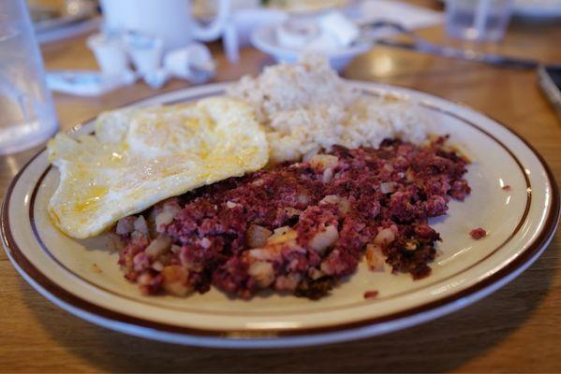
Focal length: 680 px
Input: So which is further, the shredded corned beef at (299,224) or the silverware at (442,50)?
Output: Given the shredded corned beef at (299,224) and the silverware at (442,50), the farther one from the lens is the silverware.
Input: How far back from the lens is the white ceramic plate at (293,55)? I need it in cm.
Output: The white ceramic plate at (293,55) appears at a camera distance of 51.5 cm.
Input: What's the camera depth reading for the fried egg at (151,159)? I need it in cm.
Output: Along the camera's viewing axis, the fried egg at (151,159) is 35.8 cm out.
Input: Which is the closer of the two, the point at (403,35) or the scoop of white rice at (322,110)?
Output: Between the point at (403,35) and the scoop of white rice at (322,110), the one that comes first in depth is the scoop of white rice at (322,110).
